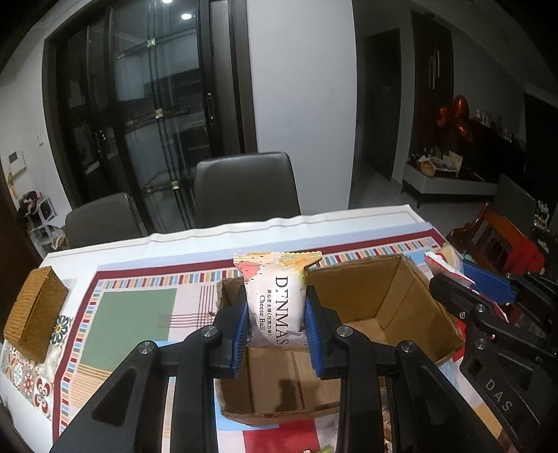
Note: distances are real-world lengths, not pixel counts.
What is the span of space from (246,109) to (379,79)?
2.434 meters

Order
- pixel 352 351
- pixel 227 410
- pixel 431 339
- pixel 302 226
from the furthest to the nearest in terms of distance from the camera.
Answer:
pixel 302 226 → pixel 431 339 → pixel 227 410 → pixel 352 351

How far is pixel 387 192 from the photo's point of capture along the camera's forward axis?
7.446 ft

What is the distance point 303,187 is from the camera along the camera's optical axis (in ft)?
4.350

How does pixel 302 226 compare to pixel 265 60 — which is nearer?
pixel 302 226

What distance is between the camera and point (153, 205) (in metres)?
1.410

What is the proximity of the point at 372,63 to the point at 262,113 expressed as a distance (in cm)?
256.1

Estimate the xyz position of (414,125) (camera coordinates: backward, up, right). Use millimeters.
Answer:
(-1746, 1216, 1501)

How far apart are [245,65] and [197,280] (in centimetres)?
107.0

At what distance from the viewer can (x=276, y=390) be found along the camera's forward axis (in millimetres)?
242

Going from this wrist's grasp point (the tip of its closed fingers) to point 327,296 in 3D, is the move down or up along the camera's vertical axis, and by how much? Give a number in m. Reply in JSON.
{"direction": "down", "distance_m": 0.041}

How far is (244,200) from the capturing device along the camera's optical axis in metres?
0.778

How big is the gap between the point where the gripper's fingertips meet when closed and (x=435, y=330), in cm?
20.1

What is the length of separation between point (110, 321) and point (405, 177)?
8.811 feet

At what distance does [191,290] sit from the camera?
0.405 m

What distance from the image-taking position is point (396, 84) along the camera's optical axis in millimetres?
1805

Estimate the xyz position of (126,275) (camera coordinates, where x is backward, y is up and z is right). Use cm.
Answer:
(-43.9, -9.7, -37.6)

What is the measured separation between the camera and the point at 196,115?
1074 mm

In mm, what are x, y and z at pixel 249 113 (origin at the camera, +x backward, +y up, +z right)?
(-1017, 670, -144)

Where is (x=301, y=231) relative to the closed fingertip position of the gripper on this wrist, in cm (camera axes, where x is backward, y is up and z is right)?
(-40.9, 4.8, 6.3)

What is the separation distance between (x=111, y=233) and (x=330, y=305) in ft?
2.398

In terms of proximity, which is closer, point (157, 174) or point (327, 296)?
point (327, 296)

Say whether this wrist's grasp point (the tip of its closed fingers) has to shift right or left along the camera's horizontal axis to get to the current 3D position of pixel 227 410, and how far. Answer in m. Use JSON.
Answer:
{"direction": "left", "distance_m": 0.035}

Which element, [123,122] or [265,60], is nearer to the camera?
[265,60]

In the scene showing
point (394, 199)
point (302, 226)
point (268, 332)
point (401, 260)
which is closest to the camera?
point (268, 332)

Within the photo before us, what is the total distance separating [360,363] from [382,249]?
47.0 cm

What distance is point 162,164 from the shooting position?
123.0cm
